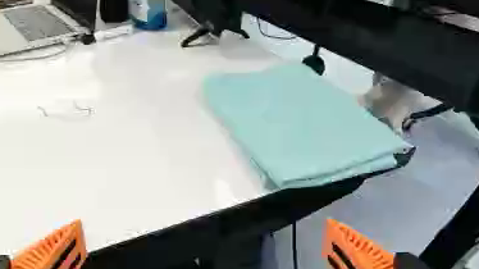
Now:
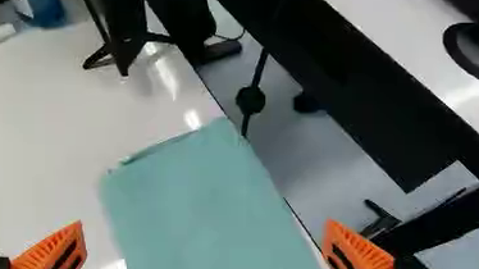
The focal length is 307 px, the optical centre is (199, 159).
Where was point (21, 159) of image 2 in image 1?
[138, 82]
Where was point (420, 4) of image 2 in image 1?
out of view
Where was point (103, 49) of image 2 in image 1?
[198, 31]
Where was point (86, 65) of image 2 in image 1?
[184, 44]
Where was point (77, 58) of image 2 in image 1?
[176, 43]
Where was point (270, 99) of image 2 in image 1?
hidden
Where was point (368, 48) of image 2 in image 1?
out of view
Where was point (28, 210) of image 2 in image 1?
[146, 103]
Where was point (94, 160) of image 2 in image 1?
[194, 84]
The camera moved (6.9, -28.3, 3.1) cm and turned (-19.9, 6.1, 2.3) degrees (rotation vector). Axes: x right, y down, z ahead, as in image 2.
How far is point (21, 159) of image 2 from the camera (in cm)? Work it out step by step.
Match in image 1: (138, 82)
Lens distortion: small
With the camera's turn undone = (138, 82) rotated by (19.9, -6.1, -2.3) degrees = (83, -49)
Parallax in y = -49 - 159 = -208 px
Pixels from centre = -49 - 159 = -208 px
Depth = (focal length * move down - pixels from centre * move ahead) / parallax = (307 * (-28.3) - (-208) * 3.1) / (-208) = (-8688.1 - (-644.8)) / (-208) = -8043.3 / (-208) = 38.7 cm
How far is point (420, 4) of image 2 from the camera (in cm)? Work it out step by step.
Match in image 1: out of view, so can't triangulate
Depth by eye ~ 32.3 cm
